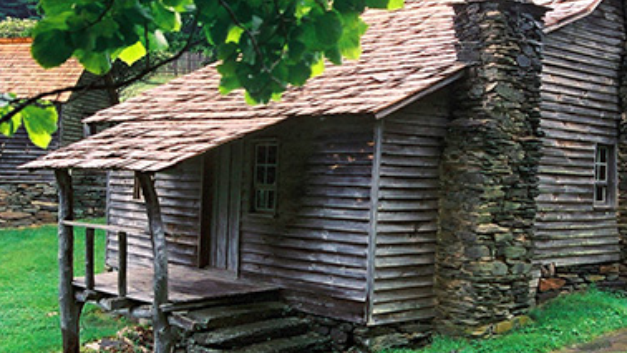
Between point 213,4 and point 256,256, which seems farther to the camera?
point 256,256

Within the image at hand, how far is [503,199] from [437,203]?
958mm

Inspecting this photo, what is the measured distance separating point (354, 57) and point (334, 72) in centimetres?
956

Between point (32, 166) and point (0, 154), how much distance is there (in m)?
13.8

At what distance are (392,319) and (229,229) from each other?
3651 mm

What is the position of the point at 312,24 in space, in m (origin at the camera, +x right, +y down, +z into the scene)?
(0.00, -0.52, 2.55)

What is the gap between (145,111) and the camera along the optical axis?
14669 mm

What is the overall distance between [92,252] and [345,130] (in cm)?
465

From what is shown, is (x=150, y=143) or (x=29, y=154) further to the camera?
(x=29, y=154)

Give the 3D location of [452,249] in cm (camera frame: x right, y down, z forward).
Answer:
(199, 104, 1082)

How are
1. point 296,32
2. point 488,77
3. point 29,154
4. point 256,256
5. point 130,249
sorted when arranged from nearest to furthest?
point 296,32 → point 488,77 → point 256,256 → point 130,249 → point 29,154

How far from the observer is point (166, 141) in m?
11.0

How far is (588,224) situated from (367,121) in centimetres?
517

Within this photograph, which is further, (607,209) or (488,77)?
(607,209)

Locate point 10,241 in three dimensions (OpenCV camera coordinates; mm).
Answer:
(-8507, 1807, 21889)

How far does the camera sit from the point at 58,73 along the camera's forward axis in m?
25.0

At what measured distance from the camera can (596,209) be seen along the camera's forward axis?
1348 cm

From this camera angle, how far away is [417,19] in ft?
44.6

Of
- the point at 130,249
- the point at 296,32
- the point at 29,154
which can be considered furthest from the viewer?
the point at 29,154

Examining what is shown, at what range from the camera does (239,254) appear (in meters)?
12.6

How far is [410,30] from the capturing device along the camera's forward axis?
42.8 ft

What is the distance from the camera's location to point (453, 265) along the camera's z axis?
10.8m

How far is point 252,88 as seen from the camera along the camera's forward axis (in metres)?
2.75
